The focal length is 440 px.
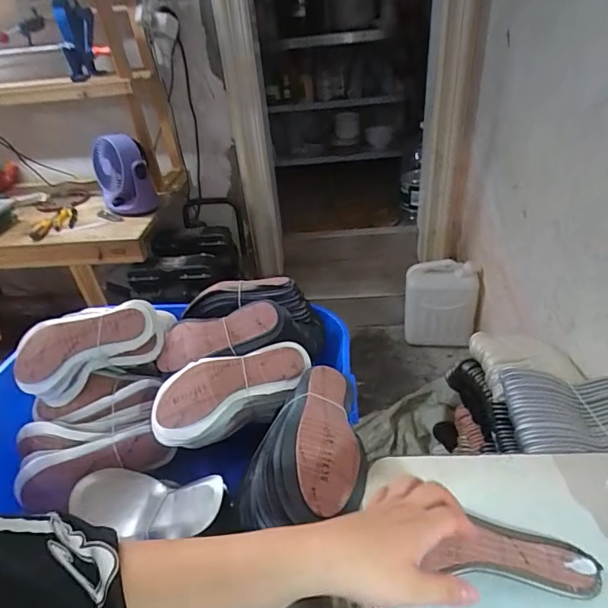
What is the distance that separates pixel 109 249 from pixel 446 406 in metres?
1.164

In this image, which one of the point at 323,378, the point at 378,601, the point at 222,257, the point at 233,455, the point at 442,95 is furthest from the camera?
the point at 222,257

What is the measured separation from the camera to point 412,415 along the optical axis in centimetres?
148.2

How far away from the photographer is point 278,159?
2518 mm

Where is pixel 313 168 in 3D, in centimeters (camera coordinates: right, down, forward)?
(5.6, -77.8, 253.8)

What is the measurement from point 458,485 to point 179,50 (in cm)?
150.3

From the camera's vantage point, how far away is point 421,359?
1.723 m

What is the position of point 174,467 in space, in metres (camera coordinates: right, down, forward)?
(-0.208, 0.262, 0.708)

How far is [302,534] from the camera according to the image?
13.87 inches

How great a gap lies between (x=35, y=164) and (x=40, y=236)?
1.533ft

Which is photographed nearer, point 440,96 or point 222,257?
point 440,96

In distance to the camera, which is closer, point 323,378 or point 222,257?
point 323,378

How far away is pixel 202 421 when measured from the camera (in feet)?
2.044

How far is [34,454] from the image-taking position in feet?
2.189

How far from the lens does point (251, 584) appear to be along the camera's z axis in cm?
33.0

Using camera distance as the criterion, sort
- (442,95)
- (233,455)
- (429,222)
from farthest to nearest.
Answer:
(429,222) → (442,95) → (233,455)

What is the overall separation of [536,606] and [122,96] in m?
1.553

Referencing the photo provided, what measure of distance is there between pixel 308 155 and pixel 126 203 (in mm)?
1335

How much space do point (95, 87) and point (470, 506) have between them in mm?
1501

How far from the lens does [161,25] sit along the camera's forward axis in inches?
52.82

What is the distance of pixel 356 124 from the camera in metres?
2.308

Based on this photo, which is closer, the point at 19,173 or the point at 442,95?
the point at 442,95

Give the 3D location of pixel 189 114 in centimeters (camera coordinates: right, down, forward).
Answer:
(-43.7, -72.1, 168.4)
